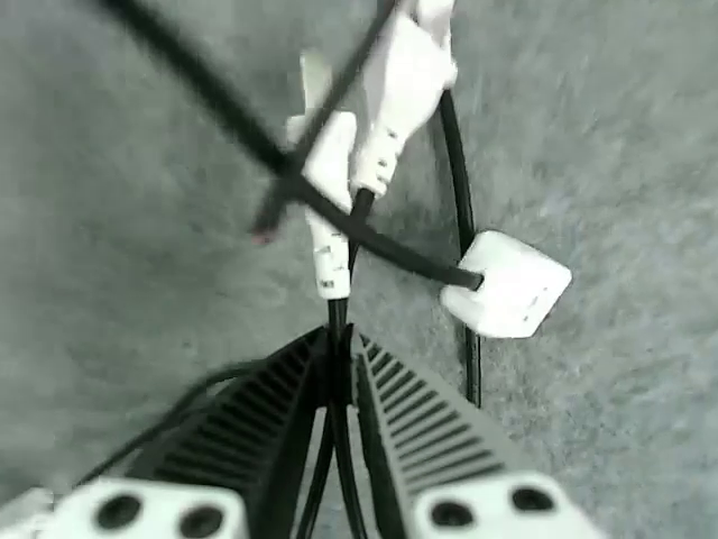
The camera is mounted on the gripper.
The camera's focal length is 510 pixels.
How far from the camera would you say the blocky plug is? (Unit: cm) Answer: 16.4 cm.
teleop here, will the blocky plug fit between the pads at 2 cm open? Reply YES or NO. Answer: NO.
